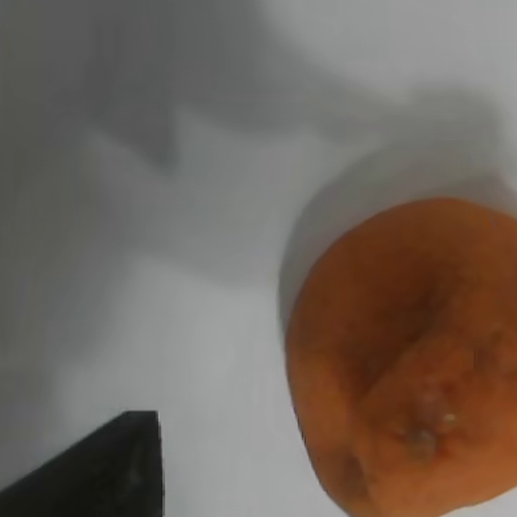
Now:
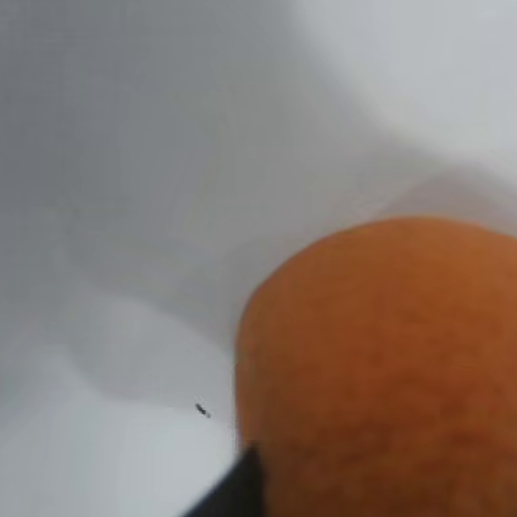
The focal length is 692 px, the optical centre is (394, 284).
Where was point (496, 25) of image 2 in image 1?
[506, 82]
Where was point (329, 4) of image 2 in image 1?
[402, 68]
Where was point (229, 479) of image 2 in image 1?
on the gripper
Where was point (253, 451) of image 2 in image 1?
on the gripper
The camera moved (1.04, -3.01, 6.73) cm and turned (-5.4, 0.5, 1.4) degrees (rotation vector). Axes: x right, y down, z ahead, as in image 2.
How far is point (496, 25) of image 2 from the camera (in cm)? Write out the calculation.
Same point in image 1: (506, 82)
Lens distortion: small
With the camera's turn undone = (506, 82) rotated by (5.4, -0.5, -1.4) degrees = (497, 7)
Disparity in y = 7 - 25 = -18 px
Pixels from centre = 7 - 284 = -277 px
Depth = (focal length · move down - pixels from centre · move ahead) / disparity = (692 · (-3.01) - (-277) · 6.73) / (-18) = (-2082.92 - (-1864.21)) / (-18) = -218.71 / (-18) = 12.2 cm
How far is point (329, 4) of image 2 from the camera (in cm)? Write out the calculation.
Same point in image 1: (402, 68)
Lens distortion: small
With the camera's turn undone = (402, 68) rotated by (5.4, -0.5, -1.4) degrees = (390, -6)
Disparity in x = 390 - 329 = 61 px
Pixels from centre = 390 - 394 = -4 px
Depth = (focal length · move right - pixels from centre · move ahead) / disparity = (692 · 1.04 - (-4) · 6.73) / 61 = (719.68 - (-26.92)) / 61 = 746.6 / 61 = 12.2 cm
